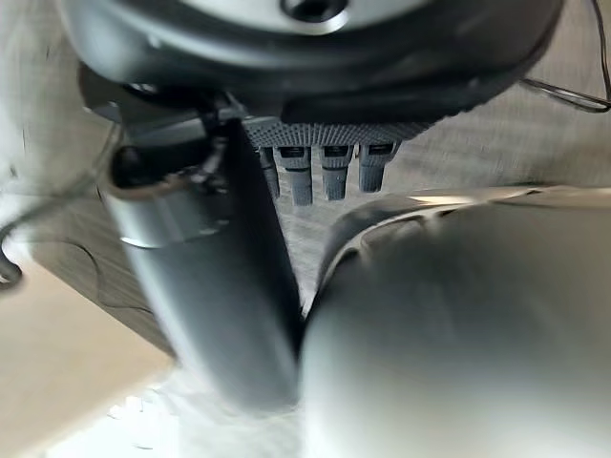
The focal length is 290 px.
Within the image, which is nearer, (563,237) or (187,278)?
(187,278)

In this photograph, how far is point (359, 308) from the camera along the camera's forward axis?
8.9cm

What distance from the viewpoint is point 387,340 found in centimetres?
8.1

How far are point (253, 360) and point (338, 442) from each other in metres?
0.031

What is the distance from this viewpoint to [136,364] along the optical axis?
907 mm

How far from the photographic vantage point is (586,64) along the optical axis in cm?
43.1

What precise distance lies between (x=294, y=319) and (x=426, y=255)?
0.051 m

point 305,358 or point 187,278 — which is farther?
point 305,358

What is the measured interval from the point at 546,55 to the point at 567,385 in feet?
1.968

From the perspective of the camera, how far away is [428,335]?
7.9 cm

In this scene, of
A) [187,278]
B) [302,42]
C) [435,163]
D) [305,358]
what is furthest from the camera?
[435,163]

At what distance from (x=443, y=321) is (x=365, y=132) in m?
0.055

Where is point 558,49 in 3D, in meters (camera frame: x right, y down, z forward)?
(0.394, -0.296, 0.447)

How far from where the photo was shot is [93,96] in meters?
0.051

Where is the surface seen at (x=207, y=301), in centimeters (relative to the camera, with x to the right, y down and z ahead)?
(-2.1, 1.4, 6.3)

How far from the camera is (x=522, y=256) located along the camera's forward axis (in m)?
0.089

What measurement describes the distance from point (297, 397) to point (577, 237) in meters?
0.102

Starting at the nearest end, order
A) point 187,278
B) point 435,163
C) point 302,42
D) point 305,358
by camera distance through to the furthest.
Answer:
point 302,42 < point 187,278 < point 305,358 < point 435,163

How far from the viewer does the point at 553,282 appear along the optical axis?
82 mm

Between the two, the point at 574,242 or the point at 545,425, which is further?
the point at 574,242

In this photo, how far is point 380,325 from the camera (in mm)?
84

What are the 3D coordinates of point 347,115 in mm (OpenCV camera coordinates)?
(8, -23, 55)
